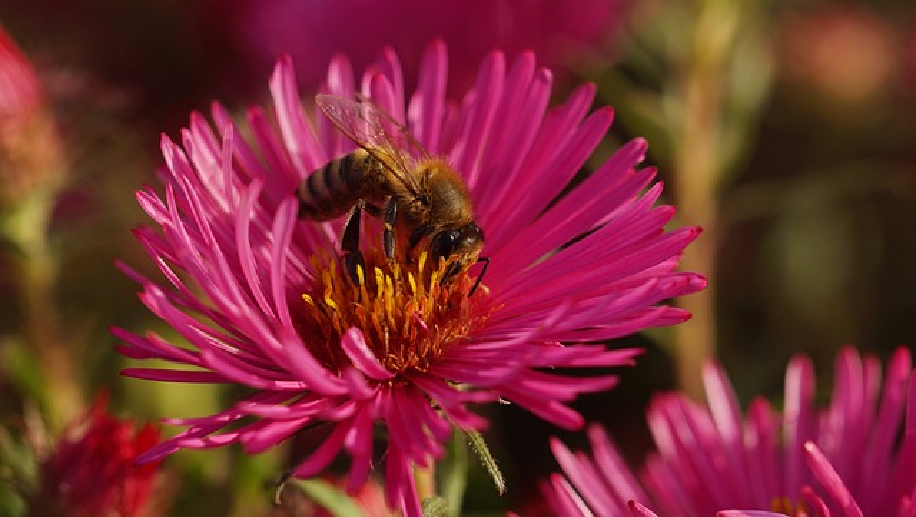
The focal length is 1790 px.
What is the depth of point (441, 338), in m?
0.114
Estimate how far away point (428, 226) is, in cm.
12.1
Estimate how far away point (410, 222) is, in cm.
12.4
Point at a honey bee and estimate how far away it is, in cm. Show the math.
Pixel: (392, 191)
Opposite edges: (315, 100), (485, 269)
Size in pixels = sqrt((485 - 315)^2 + (269 - 100)^2) = 240 px
Real size: about 1.6 cm
Depth = focal length * real size / size in pixels = 1790 * 1.6 / 240 = 11.9 cm
